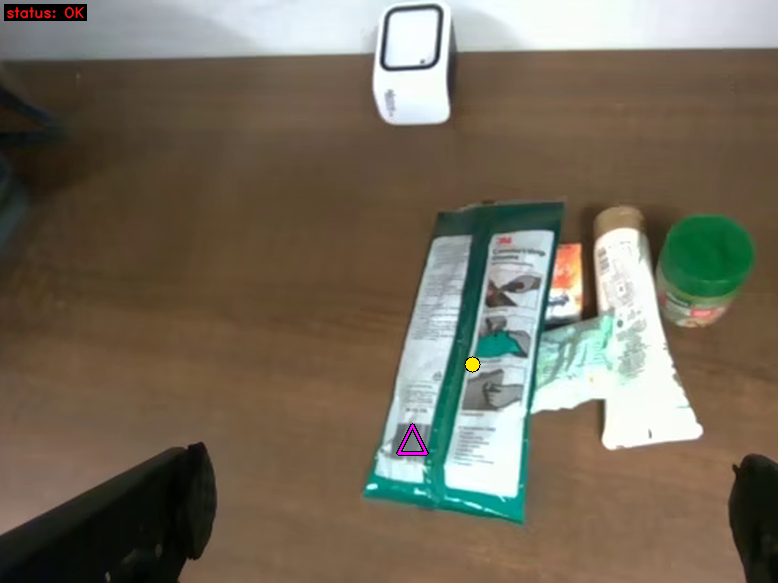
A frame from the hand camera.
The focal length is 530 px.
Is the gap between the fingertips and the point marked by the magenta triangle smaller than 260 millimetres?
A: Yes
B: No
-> B
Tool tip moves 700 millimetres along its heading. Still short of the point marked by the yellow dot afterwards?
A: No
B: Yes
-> A
